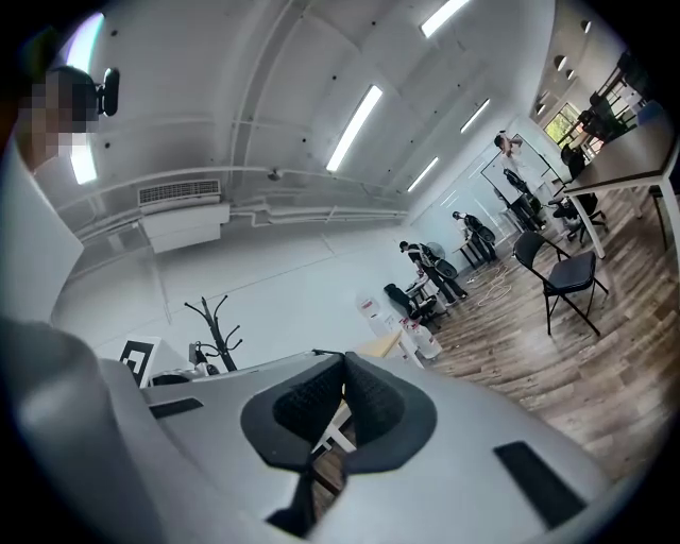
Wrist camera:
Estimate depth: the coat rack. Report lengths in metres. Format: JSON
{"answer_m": 0.88}
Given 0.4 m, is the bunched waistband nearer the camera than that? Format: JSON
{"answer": null}
